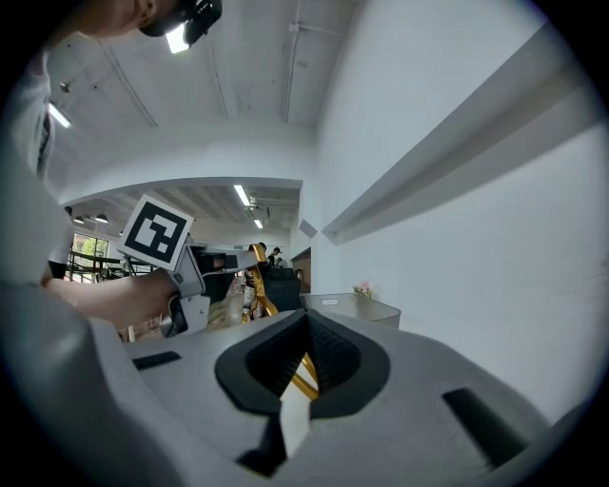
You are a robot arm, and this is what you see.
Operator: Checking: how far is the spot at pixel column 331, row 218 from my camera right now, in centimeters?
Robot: 110.9 cm
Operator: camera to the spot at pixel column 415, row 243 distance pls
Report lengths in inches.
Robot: 19.8 in
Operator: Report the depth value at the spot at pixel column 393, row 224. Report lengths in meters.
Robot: 0.635 m
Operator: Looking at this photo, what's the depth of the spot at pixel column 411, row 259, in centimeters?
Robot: 51.8 cm
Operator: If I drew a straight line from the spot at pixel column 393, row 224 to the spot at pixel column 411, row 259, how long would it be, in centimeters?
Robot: 19.3 cm
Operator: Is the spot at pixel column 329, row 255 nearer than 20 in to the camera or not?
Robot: No
